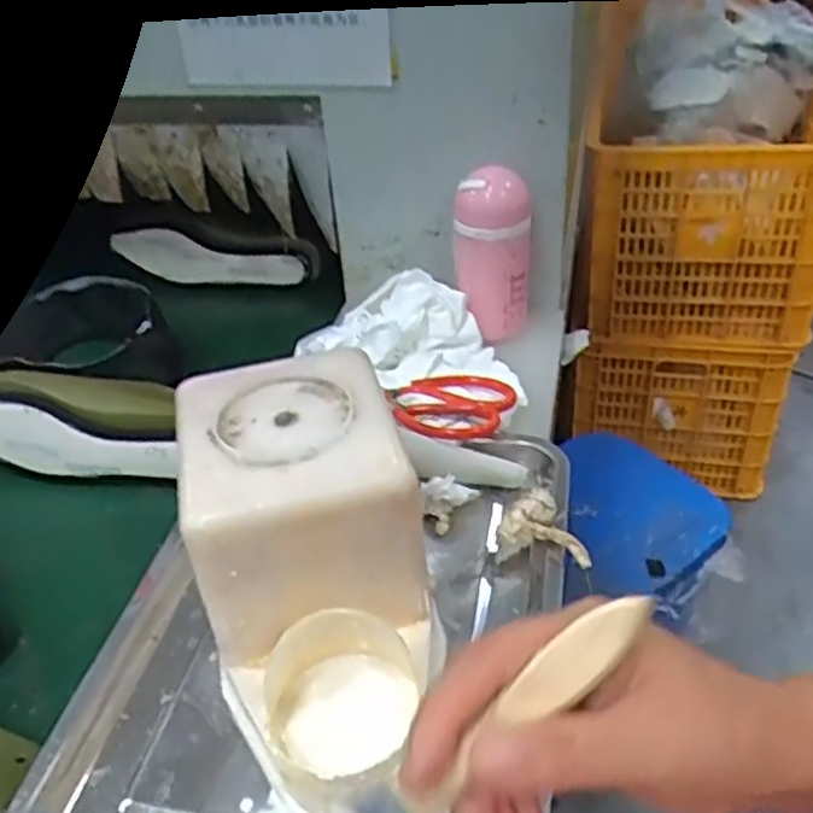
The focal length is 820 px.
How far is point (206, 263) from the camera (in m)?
1.065
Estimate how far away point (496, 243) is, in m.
0.767
